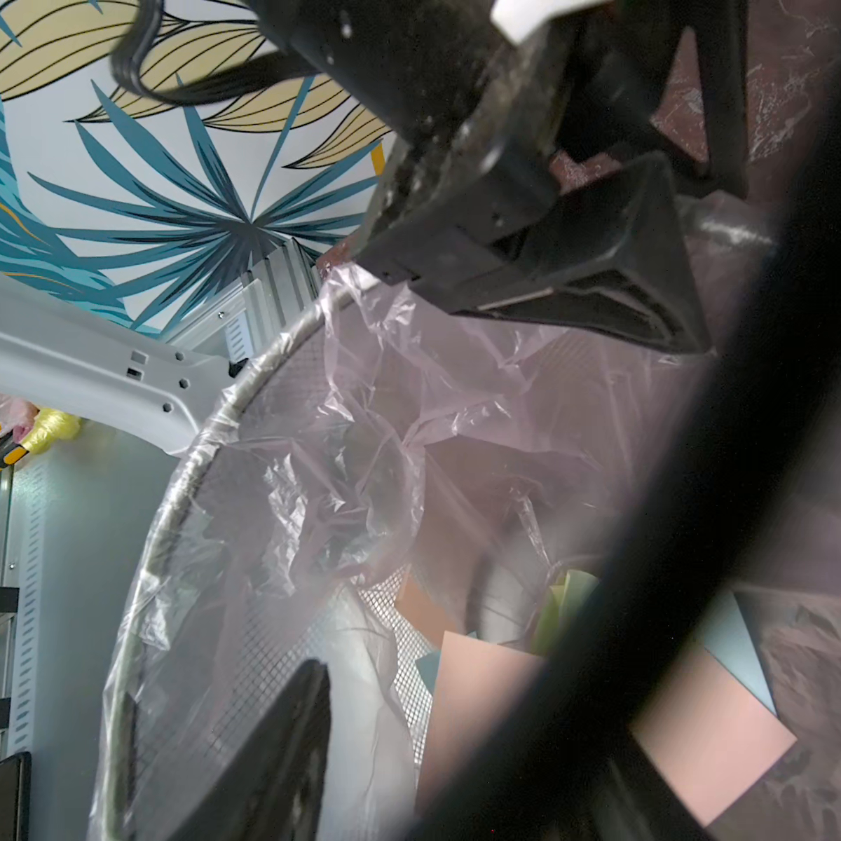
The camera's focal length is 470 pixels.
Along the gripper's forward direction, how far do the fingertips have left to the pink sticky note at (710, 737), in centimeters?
5.6 cm

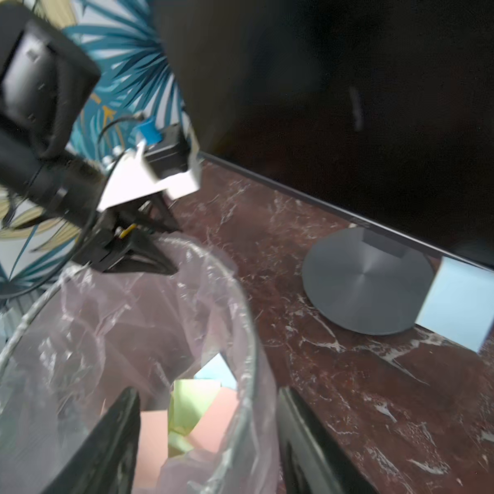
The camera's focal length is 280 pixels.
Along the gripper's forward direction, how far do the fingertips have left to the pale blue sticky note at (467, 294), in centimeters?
16.3 cm

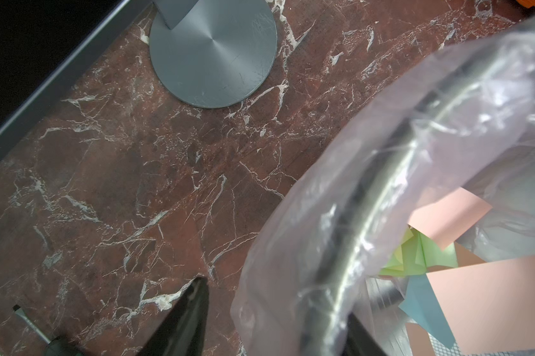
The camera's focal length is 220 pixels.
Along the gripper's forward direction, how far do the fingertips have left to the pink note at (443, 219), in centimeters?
8.7 cm

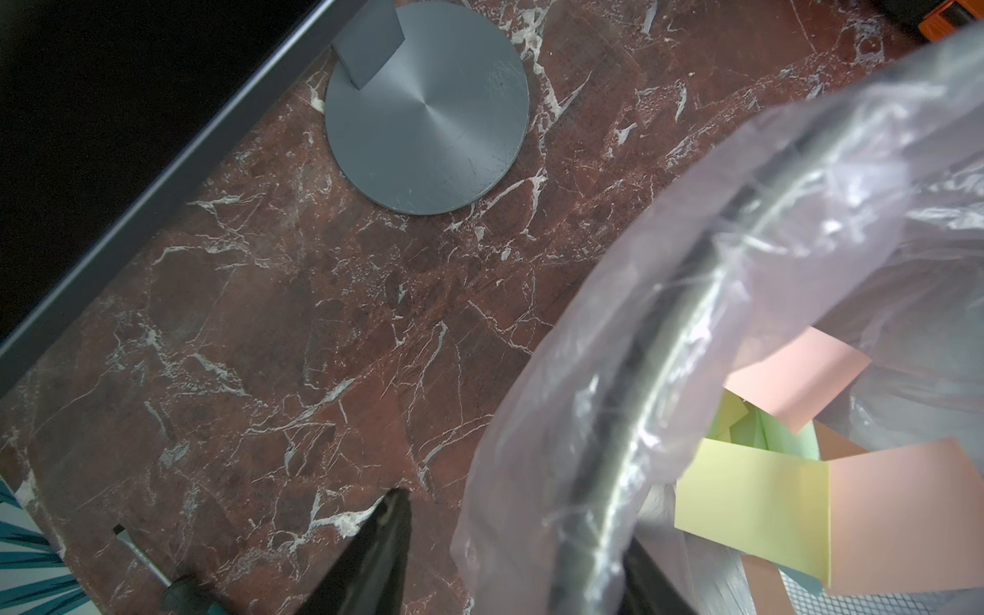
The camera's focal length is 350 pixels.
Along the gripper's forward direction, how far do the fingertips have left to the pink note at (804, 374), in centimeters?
8.6 cm

